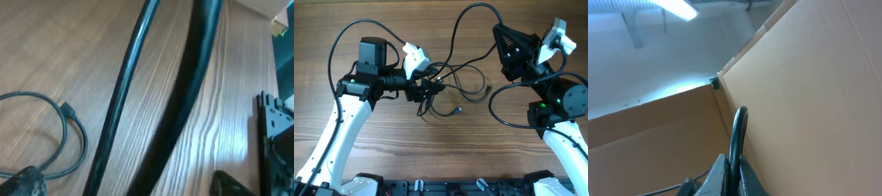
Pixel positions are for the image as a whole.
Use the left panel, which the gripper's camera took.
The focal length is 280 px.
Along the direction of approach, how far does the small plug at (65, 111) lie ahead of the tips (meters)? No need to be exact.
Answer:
0.27 m
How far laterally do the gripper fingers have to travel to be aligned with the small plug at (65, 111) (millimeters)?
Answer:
92 mm to the left
